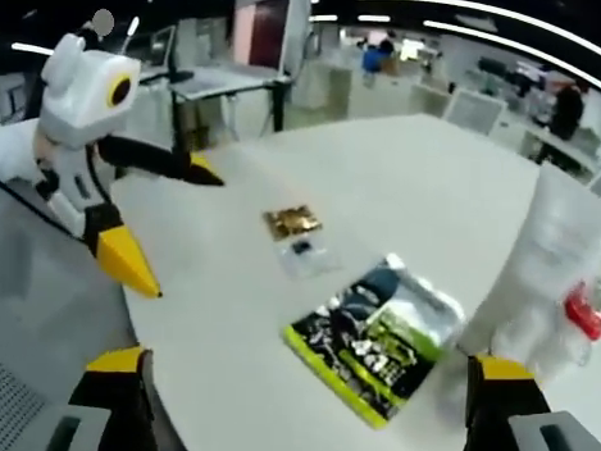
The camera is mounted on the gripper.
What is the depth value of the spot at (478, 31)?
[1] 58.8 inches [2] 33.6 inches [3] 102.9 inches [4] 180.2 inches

3

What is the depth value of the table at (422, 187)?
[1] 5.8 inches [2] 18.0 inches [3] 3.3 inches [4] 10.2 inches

2

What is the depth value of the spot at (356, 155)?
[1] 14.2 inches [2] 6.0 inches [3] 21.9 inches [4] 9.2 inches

3

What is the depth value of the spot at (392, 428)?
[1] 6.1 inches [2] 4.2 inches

1

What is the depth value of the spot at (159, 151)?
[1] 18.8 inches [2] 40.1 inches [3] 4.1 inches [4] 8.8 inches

4

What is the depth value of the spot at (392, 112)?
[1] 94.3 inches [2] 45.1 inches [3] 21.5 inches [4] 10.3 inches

1

